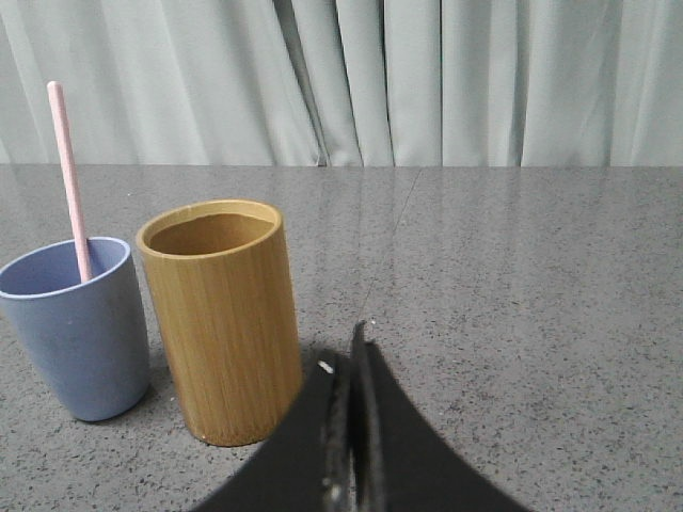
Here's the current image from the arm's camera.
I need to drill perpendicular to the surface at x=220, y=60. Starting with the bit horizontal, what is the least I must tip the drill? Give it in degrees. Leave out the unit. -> 3
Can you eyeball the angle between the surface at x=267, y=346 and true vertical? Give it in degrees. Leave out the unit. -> 1
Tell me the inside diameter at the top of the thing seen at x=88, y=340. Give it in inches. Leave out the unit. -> 3
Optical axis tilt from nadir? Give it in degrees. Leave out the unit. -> 63
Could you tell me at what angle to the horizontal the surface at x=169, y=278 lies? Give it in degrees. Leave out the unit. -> 89
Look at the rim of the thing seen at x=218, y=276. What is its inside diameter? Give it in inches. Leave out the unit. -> 3
